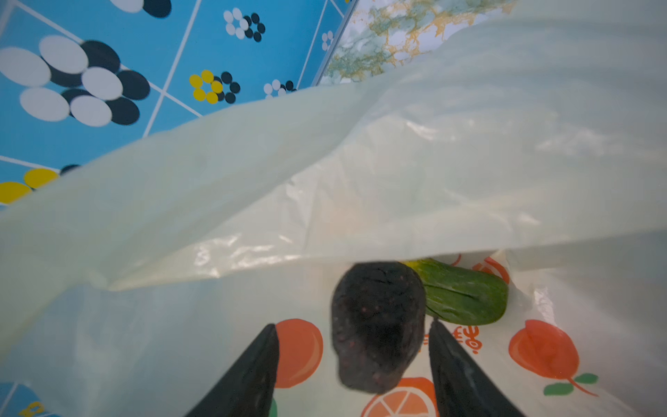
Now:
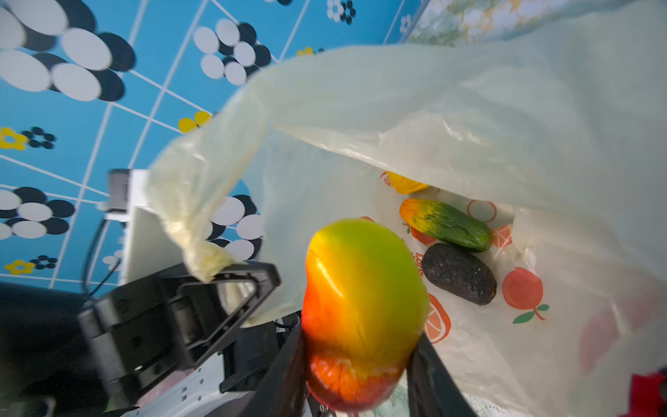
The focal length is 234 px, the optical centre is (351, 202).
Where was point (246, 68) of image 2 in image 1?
[109, 102]
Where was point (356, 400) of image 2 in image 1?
out of view
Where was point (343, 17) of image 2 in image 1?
[249, 33]
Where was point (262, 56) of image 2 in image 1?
[134, 85]
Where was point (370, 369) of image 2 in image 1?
moved
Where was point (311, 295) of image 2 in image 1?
moved
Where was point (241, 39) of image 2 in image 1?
[91, 63]
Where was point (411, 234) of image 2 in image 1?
hidden
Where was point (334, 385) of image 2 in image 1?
moved
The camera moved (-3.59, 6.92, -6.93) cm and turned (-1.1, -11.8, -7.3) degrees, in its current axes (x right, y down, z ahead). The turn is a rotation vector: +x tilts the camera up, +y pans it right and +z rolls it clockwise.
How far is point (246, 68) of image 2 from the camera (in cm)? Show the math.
Same point in image 1: (109, 102)
Lens distortion: small, but non-square pixels can throw off triangulation
Depth by eye ≈ 43.1 cm
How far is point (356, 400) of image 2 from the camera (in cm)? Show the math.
Same point in image 1: out of view, so can't triangulate
Depth by eye ≈ 7.5 cm
